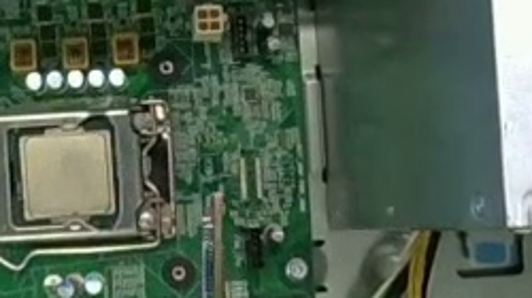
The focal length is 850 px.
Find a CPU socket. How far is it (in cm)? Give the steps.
Location: (67, 175)
Opposite edges: (67, 111), (73, 241)
Apparent span = √((73 − 67)² + (241 − 111)²) = 130 px
True span ≈ 4.6 cm
Distance = focal length × true span / apparent span = 850 × 4.6 / 130 = 30.1 cm
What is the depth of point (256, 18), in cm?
31.1
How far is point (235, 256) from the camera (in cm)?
31.0
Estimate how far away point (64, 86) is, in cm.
30.6
